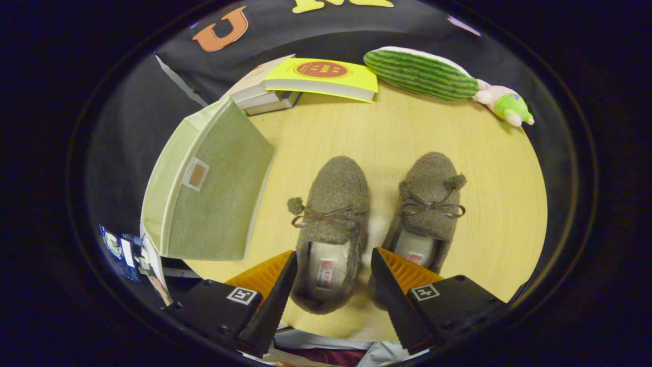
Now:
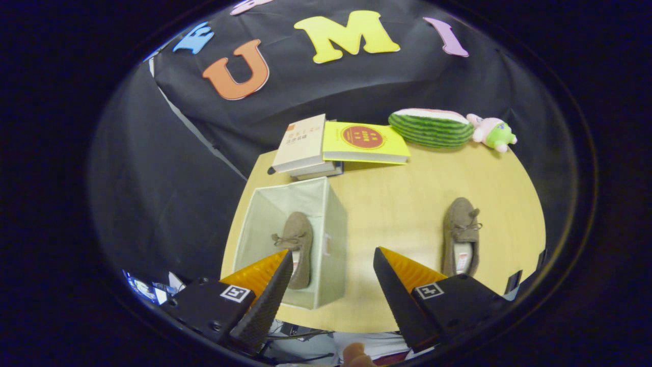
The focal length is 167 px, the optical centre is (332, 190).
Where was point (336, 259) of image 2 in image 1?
[225, 203]
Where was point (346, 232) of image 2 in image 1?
[264, 174]
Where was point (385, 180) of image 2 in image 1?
[338, 118]
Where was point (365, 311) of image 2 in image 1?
hidden
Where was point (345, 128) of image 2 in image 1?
[305, 62]
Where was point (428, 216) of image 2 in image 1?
[377, 170]
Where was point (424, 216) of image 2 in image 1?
[371, 168]
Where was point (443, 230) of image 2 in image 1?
[398, 198]
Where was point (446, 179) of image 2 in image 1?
[424, 128]
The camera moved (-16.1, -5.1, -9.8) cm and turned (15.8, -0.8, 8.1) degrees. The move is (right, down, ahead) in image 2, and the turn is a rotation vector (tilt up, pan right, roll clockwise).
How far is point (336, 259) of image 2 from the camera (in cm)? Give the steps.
Match in image 1: (225, 203)
Lens distortion: too large to triangulate
Depth ≈ 30.1 cm
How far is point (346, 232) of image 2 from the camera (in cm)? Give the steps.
Match in image 1: (264, 174)
Lens distortion: too large to triangulate
Depth ≈ 40.4 cm
